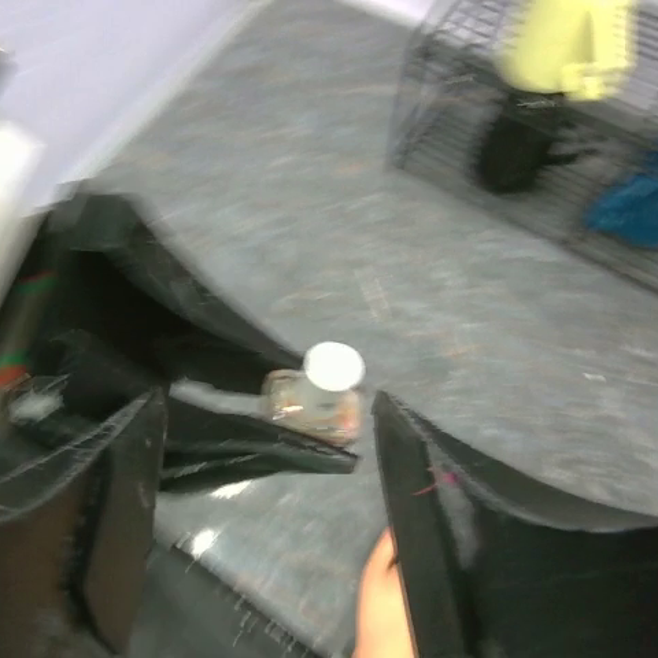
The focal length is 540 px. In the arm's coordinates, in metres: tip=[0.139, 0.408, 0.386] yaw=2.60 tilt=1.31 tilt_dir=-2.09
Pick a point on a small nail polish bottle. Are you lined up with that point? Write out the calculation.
Small nail polish bottle: at (315, 400)
Going straight down, the gripper lands at: (279, 436)
Gap right in the picture ≈ 0.013 m
Gap up in the picture ≈ 0.009 m
Picture right, in the arm's axes = (cos(yaw), sin(yaw)) = (cos(2.60), sin(2.60)) = (-0.857, 0.516)
Picture up, in the arm's axes = (-sin(yaw), cos(yaw)) = (-0.516, -0.857)
Move = gap right × picture right + gap up × picture up = 0.013 × (-0.857, 0.516) + 0.009 × (-0.516, -0.857) = (-0.016, -0.001) m
New position = tip + move = (0.139, 0.408) + (-0.016, -0.001) = (0.123, 0.407) m
Length of the move = √((-0.016)² + (-0.001)²) = 0.016 m
Lined up (within 0.02 m)? 0.016 < 0.02, so yes
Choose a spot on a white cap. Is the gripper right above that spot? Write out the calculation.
White cap: at (331, 363)
Going straight down, the gripper lands at: (279, 436)
Gap right in the picture ≈ 0.018 m
Gap up in the picture ≈ 0.012 m
Picture right, in the arm's axes = (cos(yaw), sin(yaw)) = (cos(2.60), sin(2.60)) = (-0.857, 0.516)
Picture up, in the arm's axes = (-sin(yaw), cos(yaw)) = (-0.516, -0.857)
Move = gap right × picture right + gap up × picture up = 0.018 × (-0.857, 0.516) + 0.012 × (-0.516, -0.857) = (-0.022, -0.001) m
New position = tip + move = (0.139, 0.408) + (-0.022, -0.001) = (0.117, 0.407) m
Length of the move = √((-0.022)² + (-0.001)²) = 0.022 m
Lined up (within 0.02 m)? 0.022 ≥ 0.02, so no
